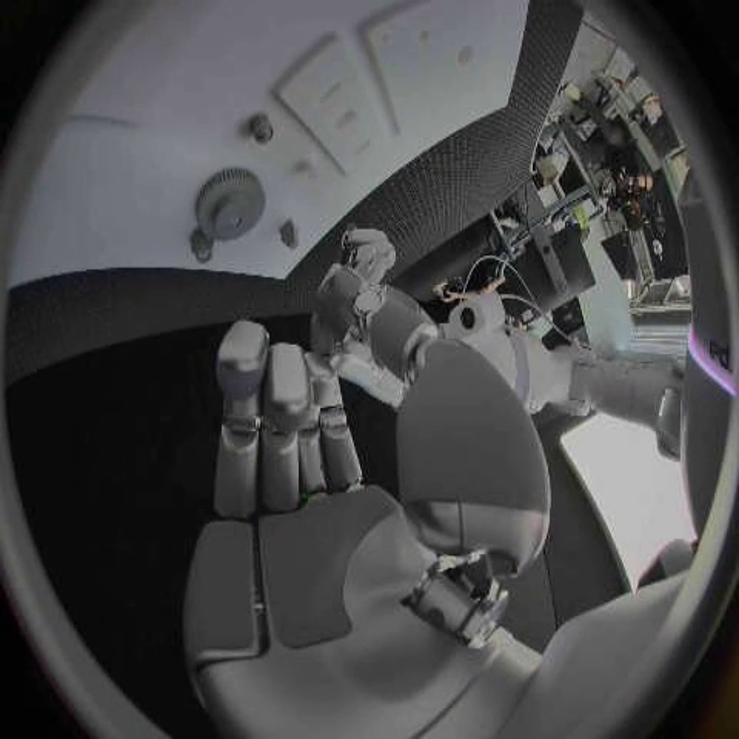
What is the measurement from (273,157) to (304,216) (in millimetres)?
86

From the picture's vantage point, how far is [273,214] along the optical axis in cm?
18.1

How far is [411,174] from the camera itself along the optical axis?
23.1cm

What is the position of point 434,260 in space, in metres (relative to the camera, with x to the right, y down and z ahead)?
(0.458, -0.560, 1.226)

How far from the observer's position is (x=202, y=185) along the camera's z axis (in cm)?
10.5

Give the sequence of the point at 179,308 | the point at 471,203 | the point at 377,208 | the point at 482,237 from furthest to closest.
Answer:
the point at 482,237 > the point at 471,203 > the point at 377,208 > the point at 179,308

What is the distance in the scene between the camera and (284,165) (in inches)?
5.39

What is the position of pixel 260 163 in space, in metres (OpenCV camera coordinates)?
(-0.082, -0.132, 0.123)

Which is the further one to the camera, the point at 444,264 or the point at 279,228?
the point at 444,264

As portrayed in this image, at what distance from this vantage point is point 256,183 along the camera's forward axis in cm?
12.7

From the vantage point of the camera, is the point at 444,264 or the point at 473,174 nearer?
the point at 473,174

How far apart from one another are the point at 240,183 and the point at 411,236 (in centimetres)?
38.6

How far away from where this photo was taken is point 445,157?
0.218 m

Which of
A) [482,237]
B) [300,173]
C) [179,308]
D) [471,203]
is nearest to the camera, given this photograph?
[300,173]

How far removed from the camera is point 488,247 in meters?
1.101

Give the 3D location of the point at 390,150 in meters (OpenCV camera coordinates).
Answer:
(0.028, -0.187, 0.173)

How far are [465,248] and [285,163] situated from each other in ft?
4.232

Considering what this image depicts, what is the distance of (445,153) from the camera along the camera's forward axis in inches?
8.22

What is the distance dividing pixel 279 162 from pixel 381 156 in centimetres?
10.9

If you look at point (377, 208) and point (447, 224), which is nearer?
point (377, 208)

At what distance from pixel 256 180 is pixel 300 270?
192 mm

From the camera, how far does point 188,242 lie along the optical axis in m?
0.136

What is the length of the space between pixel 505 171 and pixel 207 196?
497mm
